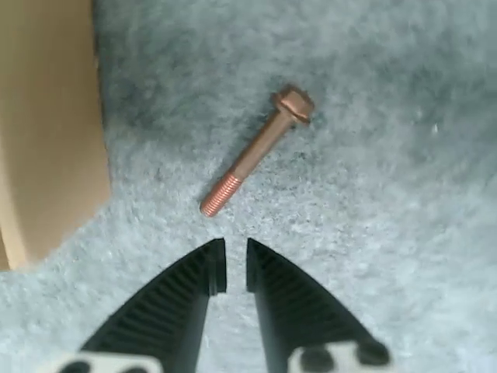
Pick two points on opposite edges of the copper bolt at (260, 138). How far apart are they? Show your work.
Actual size: about 6.4 cm
Opposite edges: (212, 186), (306, 94)
Apparent size = sqrt((306 - 212)^2 + (186 - 94)^2) = 132 px
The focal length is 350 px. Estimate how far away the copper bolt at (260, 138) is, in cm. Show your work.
Distance from the camera = focal length * actual size / apparent size = 350 * 6.4 / 132 = 17.0 cm
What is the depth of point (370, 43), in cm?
14.6
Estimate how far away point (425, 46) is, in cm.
14.4
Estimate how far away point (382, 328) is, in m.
0.20
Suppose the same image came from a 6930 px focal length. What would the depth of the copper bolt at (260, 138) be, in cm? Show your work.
Distance from the camera = focal length * actual size / apparent size = 6930 * 6.4 / 132 = 336.0 cm
